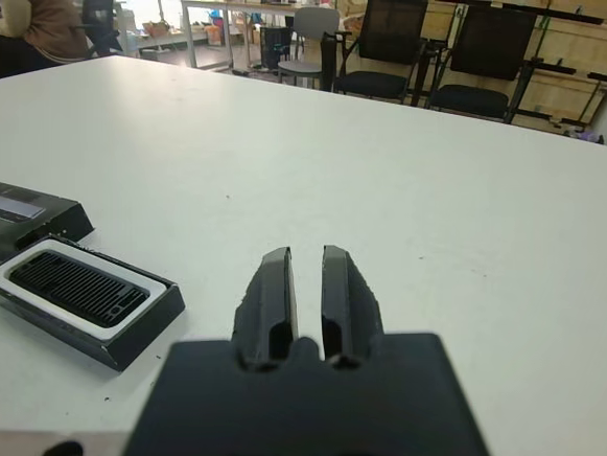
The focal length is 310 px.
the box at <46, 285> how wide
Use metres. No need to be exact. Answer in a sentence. The real-world width of the box at <46, 285> is close to 0.05 m.
